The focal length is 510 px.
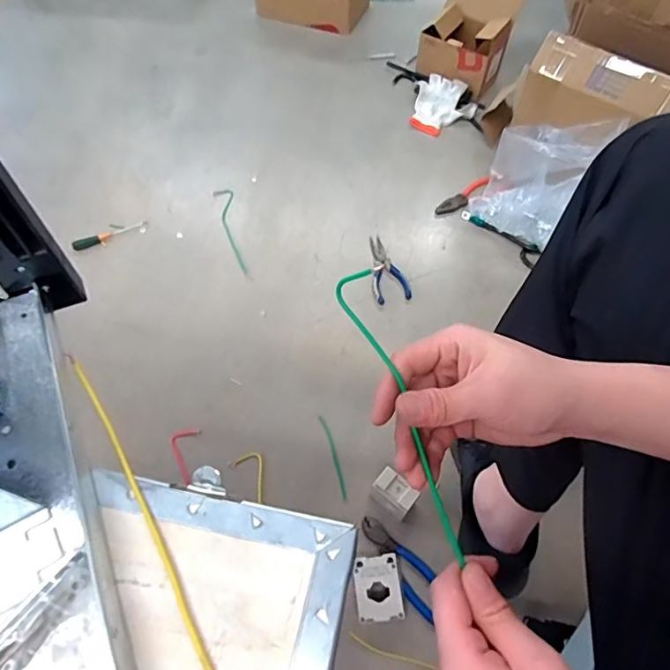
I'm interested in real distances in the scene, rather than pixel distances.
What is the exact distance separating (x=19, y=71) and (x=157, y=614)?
4.922 ft

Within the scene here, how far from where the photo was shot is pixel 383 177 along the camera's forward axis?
110.9 cm

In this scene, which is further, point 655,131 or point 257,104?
point 257,104

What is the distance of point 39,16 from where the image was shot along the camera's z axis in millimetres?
1411

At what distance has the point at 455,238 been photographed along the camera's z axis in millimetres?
1014

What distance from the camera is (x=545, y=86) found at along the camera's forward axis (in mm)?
939

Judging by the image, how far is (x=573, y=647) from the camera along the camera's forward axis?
0.600 m

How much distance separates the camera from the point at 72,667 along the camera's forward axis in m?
0.269

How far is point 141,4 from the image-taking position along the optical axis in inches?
56.11

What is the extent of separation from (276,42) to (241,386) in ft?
3.137

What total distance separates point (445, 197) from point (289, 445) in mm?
616

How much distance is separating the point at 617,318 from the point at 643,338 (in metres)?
0.023

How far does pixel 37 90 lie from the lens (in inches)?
51.16

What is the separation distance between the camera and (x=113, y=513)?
1.037 feet

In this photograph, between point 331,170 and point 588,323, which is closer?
point 588,323

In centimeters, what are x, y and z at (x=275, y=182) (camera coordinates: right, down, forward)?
(-12.8, -32.9, 109.4)

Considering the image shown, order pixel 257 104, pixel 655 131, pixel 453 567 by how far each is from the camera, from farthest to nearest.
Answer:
pixel 257 104 → pixel 655 131 → pixel 453 567

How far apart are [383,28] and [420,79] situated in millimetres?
269

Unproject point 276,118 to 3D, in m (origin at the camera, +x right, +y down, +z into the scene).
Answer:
(-0.136, -0.502, 1.177)

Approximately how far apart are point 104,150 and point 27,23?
626 mm

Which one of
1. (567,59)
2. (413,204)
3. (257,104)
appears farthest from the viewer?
(257,104)

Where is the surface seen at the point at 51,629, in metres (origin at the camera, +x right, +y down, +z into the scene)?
(-0.153, 0.159, 0.274)
